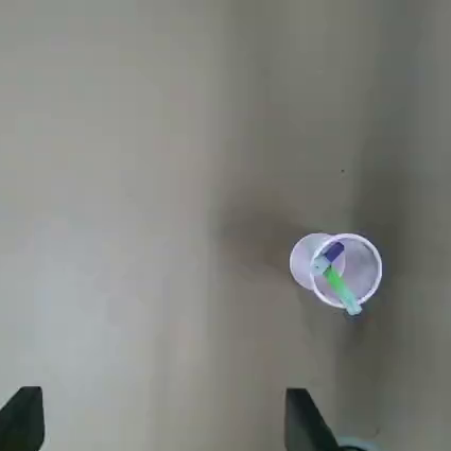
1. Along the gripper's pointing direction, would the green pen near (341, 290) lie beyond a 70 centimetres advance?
No.
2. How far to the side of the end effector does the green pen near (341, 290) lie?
18.7 centimetres right.
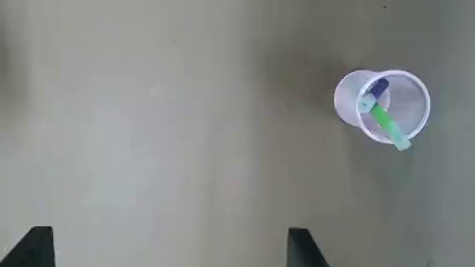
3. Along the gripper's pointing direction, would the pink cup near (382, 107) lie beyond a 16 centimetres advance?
Yes.
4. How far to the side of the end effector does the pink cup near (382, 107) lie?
24.0 centimetres right.
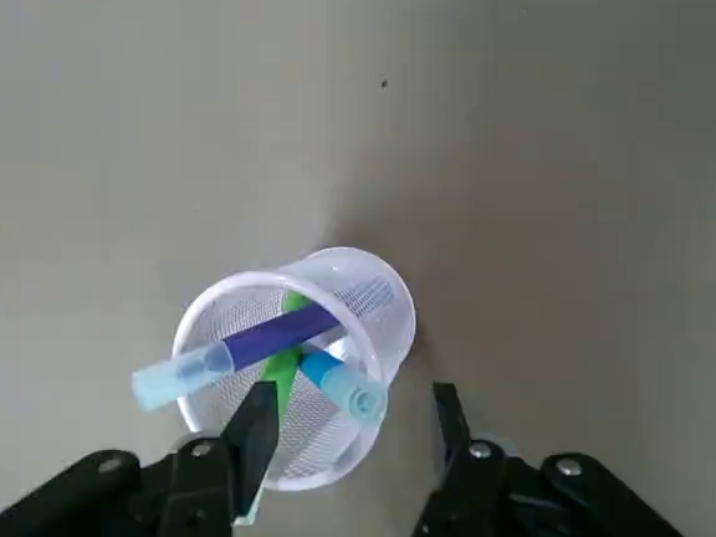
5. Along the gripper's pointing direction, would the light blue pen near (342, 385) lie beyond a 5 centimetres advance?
No.
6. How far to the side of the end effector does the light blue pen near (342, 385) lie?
0.7 centimetres left.
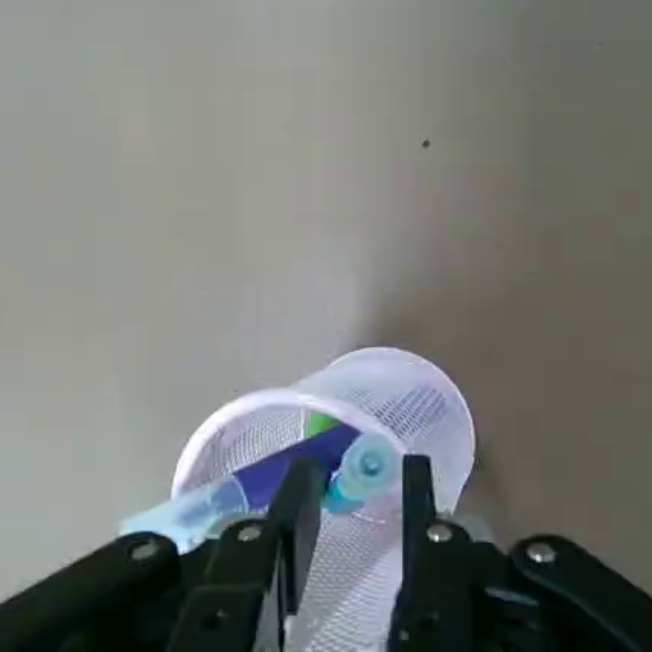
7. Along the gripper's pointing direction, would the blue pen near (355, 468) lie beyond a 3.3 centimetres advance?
No.
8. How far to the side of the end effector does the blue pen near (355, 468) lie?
0.3 centimetres left.
